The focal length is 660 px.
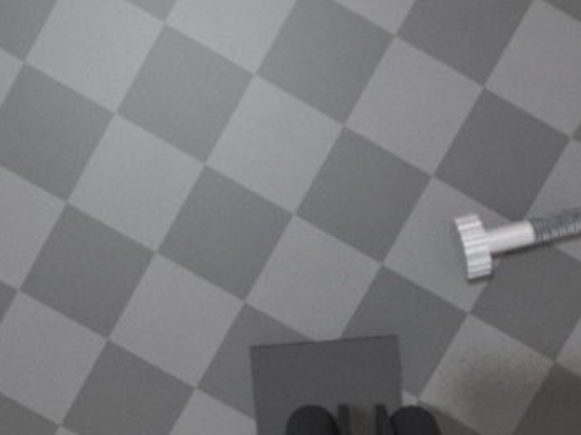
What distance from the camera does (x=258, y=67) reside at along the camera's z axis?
20.7 centimetres

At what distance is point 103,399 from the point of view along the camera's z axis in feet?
0.706

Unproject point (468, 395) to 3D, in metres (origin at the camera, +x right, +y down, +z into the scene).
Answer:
(0.058, 0.058, 0.210)

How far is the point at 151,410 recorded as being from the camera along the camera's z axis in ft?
0.704

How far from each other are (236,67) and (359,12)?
0.138ft

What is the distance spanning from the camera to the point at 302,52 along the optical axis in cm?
20.6

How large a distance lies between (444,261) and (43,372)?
0.438 feet

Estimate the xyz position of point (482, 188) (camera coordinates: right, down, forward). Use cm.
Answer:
(6.1, -0.9, 20.6)

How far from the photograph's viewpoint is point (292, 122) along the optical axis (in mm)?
208

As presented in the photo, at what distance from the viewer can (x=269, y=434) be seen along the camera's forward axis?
0.211 m

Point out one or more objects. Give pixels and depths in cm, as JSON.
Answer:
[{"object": "tile", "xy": [327, 384], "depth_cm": 20.9}, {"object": "bolt", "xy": [483, 243], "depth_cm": 18.8}]

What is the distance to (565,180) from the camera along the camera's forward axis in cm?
20.5

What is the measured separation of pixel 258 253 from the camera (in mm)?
210
